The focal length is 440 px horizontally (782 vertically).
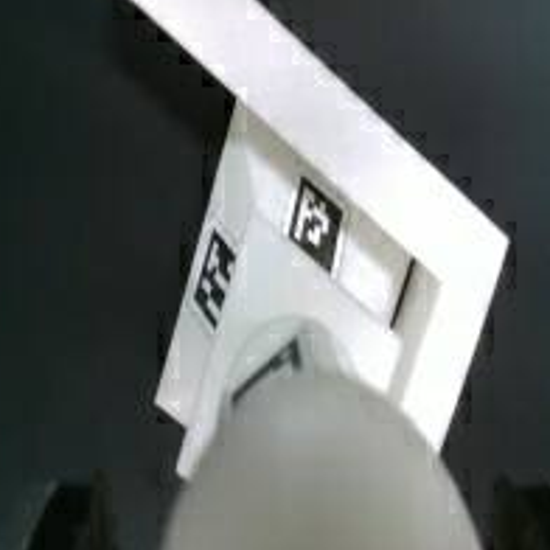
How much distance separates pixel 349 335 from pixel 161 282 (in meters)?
0.10

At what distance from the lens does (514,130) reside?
198mm

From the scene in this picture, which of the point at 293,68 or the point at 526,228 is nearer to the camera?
the point at 293,68

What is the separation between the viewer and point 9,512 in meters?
0.21

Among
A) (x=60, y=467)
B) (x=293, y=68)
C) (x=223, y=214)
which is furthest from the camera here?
(x=60, y=467)

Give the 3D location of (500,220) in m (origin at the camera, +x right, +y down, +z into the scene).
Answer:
(0.103, -0.014, 0.203)

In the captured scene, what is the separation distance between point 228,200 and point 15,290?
10.1 centimetres

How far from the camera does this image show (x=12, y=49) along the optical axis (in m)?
0.19

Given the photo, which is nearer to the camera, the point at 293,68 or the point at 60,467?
the point at 293,68

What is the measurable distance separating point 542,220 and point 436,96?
0.06 metres

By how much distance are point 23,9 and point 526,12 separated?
0.702 feet

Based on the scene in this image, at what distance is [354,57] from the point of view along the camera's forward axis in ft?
0.63

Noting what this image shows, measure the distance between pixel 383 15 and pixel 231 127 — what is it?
0.07m

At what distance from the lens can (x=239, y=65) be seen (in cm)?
16.2

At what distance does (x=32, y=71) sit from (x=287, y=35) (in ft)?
0.37

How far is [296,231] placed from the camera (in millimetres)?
185

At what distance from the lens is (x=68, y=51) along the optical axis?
19.0 cm

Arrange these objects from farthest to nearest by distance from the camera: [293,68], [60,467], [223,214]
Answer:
[60,467]
[223,214]
[293,68]

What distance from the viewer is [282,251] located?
139 millimetres

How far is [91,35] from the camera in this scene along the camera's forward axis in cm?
18.9

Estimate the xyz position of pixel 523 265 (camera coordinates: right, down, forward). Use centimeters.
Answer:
(11.4, -0.3, 20.5)

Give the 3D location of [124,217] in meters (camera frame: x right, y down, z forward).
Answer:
(-0.067, -0.014, 0.198)

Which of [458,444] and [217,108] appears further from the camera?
[458,444]
